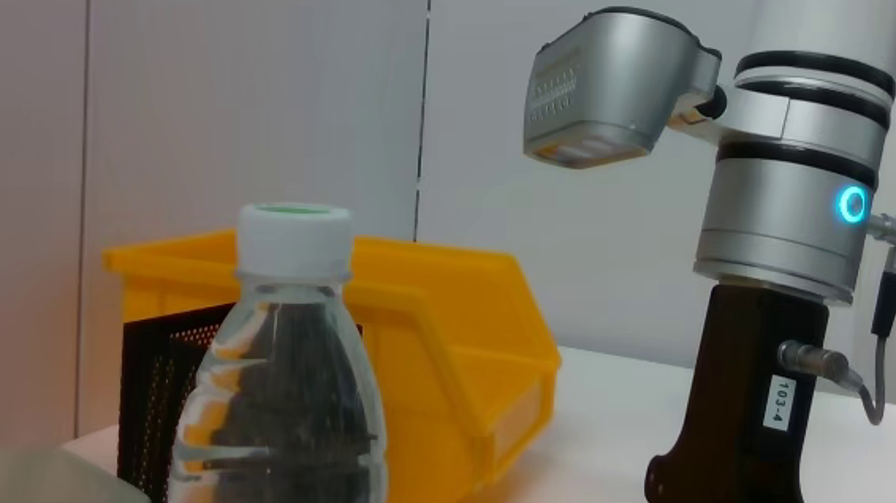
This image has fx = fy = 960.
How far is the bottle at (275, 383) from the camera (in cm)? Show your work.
True size ≈ 4.9 cm
Opposite edges: (197, 383), (375, 383)
Size in the image = 375 - 197 = 178 px
Distance = focal length · true size / size in the image = 960 · 4.9 / 178 = 26.4 cm
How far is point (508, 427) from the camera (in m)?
0.502
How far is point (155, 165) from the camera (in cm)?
61.9
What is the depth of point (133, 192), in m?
0.603
